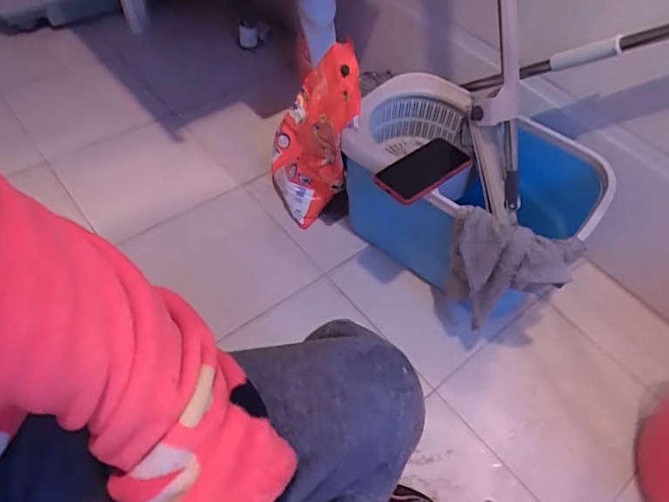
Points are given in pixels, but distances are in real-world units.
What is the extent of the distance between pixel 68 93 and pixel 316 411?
137.5cm

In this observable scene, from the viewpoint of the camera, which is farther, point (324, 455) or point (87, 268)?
point (324, 455)

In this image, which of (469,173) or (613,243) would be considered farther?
(613,243)

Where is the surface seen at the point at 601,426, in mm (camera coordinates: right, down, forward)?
(460, 304, 853)

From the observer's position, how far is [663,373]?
0.986m

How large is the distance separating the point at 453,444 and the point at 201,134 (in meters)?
0.909

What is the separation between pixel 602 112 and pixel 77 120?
49.24 inches

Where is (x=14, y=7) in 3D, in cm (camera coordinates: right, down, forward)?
(-89.6, -68.4, 149.4)

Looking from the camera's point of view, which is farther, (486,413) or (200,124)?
(200,124)

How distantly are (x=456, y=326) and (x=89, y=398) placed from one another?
2.514 ft

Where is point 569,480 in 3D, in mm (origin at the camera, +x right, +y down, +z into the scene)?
(380, 371, 802)

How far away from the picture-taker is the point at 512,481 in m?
0.799

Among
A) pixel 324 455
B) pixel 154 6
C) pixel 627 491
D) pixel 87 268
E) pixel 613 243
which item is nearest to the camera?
pixel 87 268

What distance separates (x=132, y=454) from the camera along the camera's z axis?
0.297m

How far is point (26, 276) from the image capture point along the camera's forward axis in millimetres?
228

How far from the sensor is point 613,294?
1.048 meters

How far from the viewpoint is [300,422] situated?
13.67 inches

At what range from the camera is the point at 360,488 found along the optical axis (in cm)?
36.6

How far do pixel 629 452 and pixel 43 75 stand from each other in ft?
5.372

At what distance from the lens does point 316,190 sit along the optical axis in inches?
41.66

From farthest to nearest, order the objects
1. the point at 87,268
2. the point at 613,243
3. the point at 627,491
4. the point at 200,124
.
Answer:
the point at 200,124
the point at 613,243
the point at 627,491
the point at 87,268

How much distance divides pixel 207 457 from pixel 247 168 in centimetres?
94.7

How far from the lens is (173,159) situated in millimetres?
1274
